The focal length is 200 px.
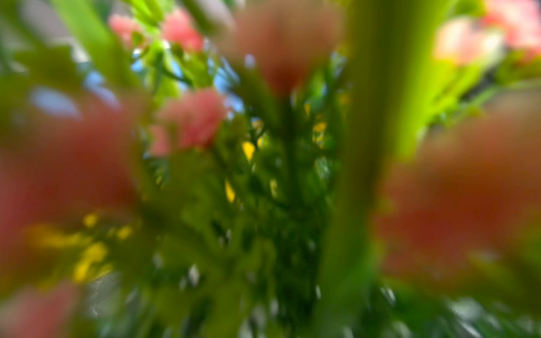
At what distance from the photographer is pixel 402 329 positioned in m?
0.07

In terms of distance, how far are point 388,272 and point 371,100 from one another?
4.3 cm

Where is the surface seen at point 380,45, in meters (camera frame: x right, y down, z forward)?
(0.019, -0.020, 0.034)

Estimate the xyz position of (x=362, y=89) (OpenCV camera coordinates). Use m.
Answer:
(0.018, -0.015, 0.039)

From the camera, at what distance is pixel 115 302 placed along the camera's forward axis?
7.7cm

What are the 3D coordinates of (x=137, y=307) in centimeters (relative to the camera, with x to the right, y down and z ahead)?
(-4.3, 4.2, 6.7)

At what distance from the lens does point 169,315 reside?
7.2 cm

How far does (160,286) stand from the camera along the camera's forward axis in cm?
7.5

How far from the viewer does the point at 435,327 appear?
0.06m

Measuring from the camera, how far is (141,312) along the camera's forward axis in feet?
0.22

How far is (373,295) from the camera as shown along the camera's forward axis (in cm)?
6.9

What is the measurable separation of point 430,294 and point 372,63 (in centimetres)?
5.8

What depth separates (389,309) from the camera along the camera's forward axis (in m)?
0.07

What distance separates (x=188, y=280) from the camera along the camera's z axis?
74 millimetres

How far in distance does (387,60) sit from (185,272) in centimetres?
8.5
